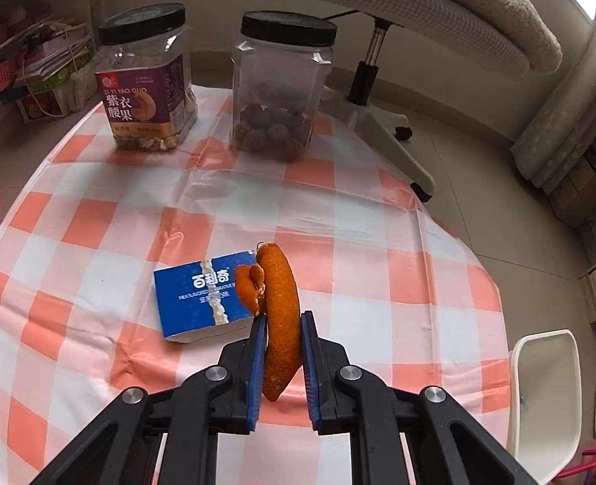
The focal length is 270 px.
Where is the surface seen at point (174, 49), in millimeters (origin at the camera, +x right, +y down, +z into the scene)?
(-116, -191, 198)

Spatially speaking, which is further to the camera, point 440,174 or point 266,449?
point 440,174

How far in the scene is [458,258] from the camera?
10.87 inches

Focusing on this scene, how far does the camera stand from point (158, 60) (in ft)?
0.624

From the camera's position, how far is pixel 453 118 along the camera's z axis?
106.4 centimetres

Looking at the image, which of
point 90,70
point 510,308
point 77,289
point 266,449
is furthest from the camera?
point 90,70

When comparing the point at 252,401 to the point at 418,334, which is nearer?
the point at 252,401

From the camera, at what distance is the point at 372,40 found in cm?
48.8

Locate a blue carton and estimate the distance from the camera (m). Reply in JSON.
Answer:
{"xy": [199, 298], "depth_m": 0.188}

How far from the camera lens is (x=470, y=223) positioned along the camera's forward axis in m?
0.726

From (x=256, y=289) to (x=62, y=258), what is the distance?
0.224 m

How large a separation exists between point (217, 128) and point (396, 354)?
0.323 metres

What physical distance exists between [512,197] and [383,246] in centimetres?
107.0

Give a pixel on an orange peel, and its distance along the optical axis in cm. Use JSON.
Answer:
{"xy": [280, 315], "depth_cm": 10.6}

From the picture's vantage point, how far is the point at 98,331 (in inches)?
6.64

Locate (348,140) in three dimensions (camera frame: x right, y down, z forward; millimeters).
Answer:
(71, -141, 357)

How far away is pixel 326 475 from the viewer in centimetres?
14.5

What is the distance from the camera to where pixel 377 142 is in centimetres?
65.3

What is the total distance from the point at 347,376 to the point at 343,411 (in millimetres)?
12

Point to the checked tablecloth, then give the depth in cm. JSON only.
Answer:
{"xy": [112, 243], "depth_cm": 21.2}
